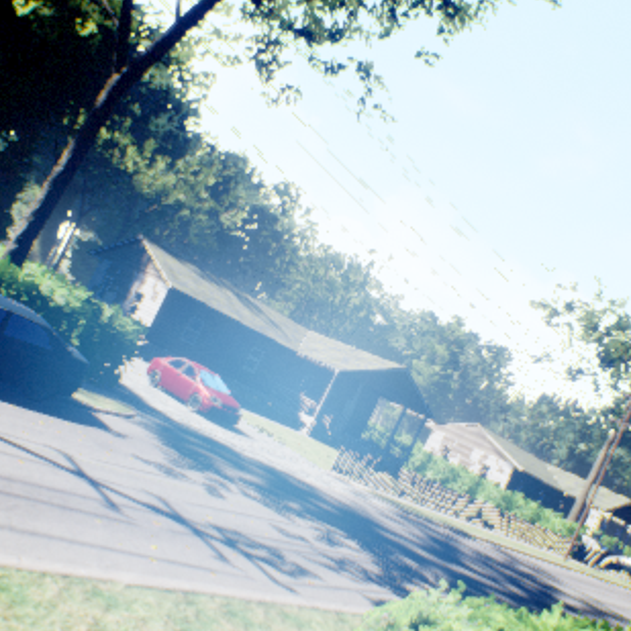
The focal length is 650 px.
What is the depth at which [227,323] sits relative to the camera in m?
40.6

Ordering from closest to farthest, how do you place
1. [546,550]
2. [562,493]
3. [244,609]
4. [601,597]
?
[244,609] < [601,597] < [546,550] < [562,493]

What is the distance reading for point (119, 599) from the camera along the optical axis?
6442 mm

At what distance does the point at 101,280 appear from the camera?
4422cm

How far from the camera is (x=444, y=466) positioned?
51.4m

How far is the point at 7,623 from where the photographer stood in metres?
5.16

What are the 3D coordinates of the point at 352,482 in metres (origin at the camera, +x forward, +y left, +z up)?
(25.65, -1.53, -6.73)

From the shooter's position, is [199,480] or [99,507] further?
[199,480]

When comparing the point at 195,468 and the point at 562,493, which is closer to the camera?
the point at 195,468

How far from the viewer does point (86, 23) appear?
20976 mm

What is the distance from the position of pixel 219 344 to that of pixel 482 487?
75.1ft

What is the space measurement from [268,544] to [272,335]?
30765 millimetres

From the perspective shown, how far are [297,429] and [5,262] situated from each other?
84.7 feet

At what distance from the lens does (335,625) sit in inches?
335

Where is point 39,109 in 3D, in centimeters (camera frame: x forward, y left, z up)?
(5558, 2234, 1667)

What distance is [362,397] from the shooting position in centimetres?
4951

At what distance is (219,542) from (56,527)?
3.05m

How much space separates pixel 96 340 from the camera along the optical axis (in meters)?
19.9

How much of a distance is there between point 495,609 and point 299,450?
24603 millimetres

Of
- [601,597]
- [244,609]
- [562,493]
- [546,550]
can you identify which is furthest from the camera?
[562,493]

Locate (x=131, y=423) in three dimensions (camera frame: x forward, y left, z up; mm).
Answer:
(16556, 4555, -2768)

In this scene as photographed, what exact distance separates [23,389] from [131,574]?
25.1ft
